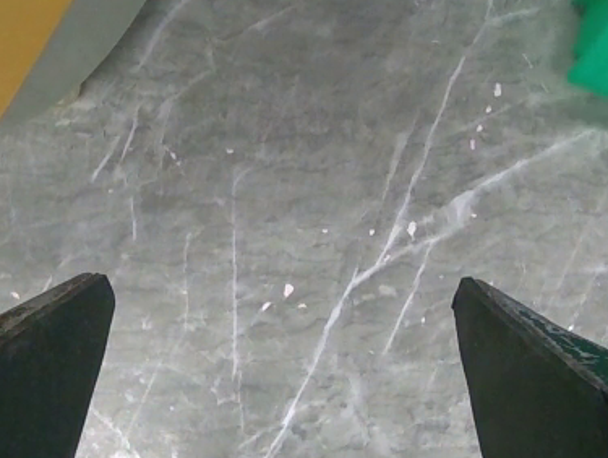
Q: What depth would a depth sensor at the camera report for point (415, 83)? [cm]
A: 31.3
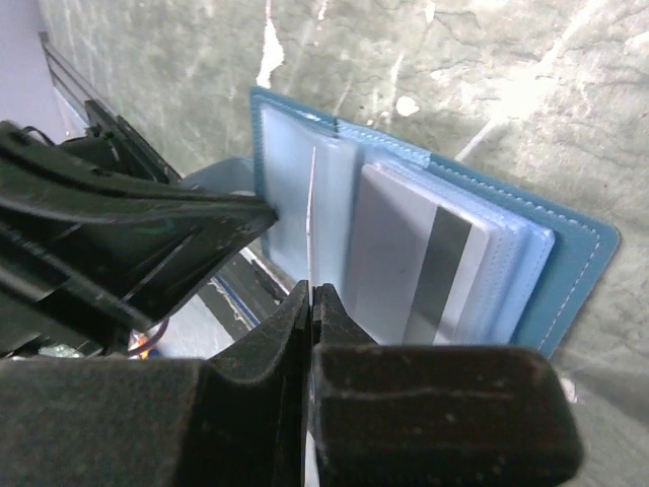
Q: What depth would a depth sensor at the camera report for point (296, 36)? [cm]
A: 16.5
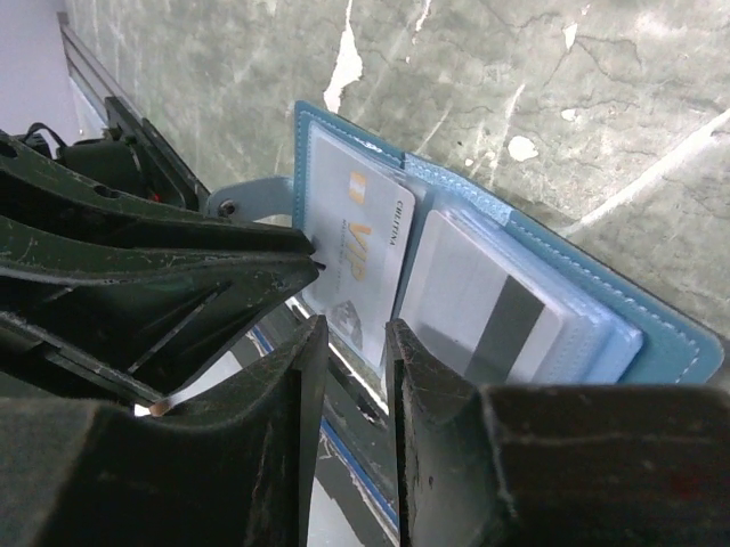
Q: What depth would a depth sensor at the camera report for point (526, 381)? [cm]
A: 12.0
